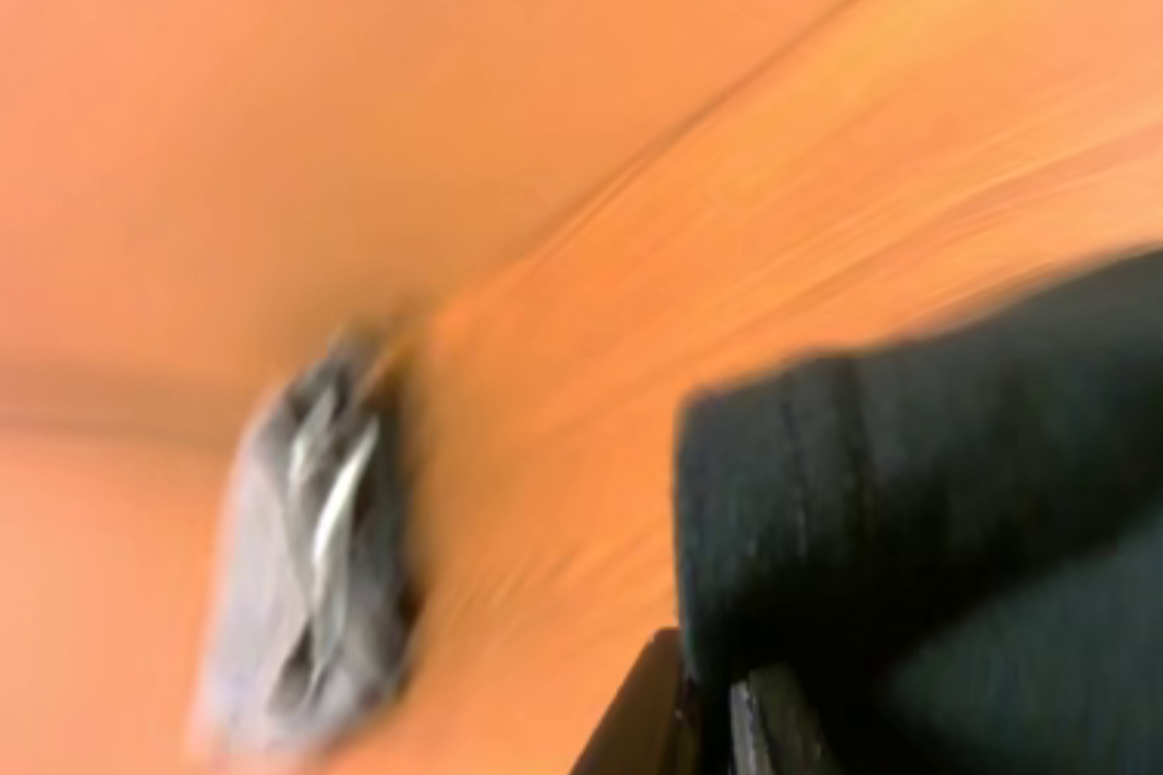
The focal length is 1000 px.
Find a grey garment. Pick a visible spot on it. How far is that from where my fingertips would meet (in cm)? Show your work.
Where the fingertips would meet: at (710, 685), depth: about 9.5 cm
Grey garment: at (306, 634), depth: about 73.0 cm
Forward = object depth - fingertip depth = 73.0 - 9.5 = 63.5 cm
Right of the fingertips: about -29.7 cm
Down from the fingertips: about 19.7 cm
Distance = sqrt(forward^2 + right^2 + down^2) = sqrt(63.5^2 + (-29.7)^2 + 19.7^2) = 72.8 cm
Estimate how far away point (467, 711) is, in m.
0.651
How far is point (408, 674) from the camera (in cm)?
72.5
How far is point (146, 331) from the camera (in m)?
0.863
